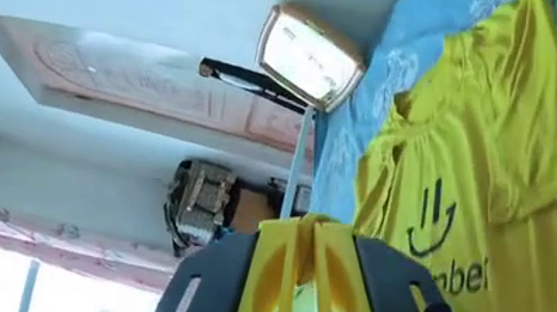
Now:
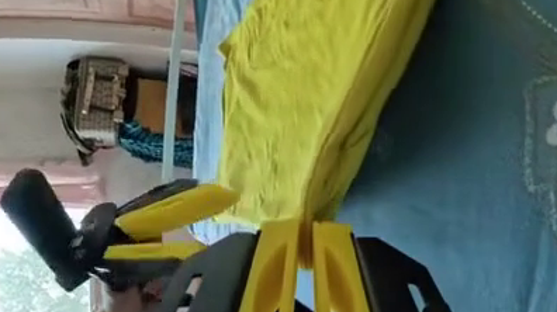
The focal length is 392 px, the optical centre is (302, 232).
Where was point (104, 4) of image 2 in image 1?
[226, 117]
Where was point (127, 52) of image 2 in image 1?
[237, 164]
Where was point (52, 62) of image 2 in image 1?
[166, 157]
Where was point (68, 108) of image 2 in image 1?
[173, 202]
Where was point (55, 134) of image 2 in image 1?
[154, 222]
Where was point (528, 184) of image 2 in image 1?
out of view
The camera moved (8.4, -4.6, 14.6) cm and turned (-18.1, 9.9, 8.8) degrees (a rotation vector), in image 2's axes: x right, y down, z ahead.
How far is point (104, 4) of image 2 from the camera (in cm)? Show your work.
In image 1: (226, 117)
Lens distortion: too large to triangulate
Depth by eye ≈ 196.8 cm
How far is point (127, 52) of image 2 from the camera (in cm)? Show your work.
In image 1: (237, 164)
Lens distortion: too large to triangulate
Depth by eye ≈ 252.9 cm
